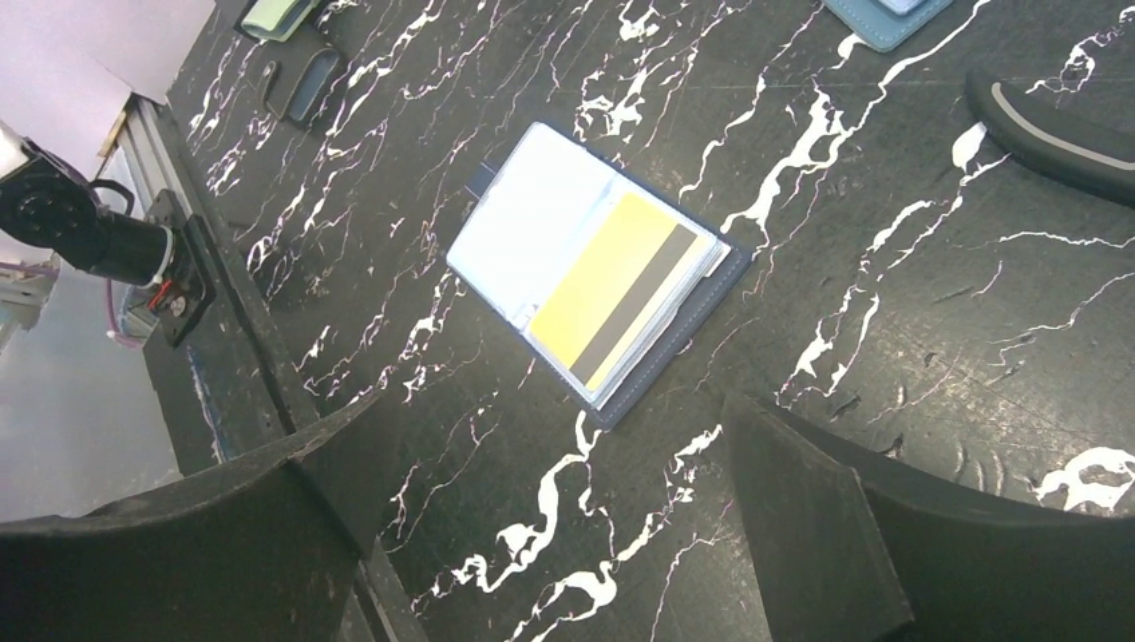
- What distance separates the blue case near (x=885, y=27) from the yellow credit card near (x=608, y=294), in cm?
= 16.3
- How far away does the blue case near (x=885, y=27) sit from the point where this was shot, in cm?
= 24.1
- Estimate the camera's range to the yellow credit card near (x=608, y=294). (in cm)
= 27.6
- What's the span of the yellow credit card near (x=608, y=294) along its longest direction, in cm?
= 8.7
